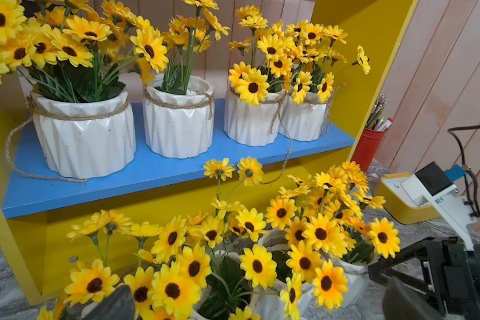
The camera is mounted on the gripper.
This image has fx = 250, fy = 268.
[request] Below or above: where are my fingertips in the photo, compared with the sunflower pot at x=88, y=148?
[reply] Below
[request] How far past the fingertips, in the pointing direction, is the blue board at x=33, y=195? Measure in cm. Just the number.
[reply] 13.4
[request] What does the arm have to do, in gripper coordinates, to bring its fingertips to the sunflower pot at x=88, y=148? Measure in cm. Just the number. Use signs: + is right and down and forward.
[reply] (-16.9, 2.5, 16.2)
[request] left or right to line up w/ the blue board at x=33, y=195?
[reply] left
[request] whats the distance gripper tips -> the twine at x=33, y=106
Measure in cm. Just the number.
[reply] 27.8
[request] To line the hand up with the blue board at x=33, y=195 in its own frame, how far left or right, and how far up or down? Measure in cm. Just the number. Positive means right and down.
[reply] (-21.5, 5.8)
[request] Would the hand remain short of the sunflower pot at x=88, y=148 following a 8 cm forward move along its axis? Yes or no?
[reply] Yes
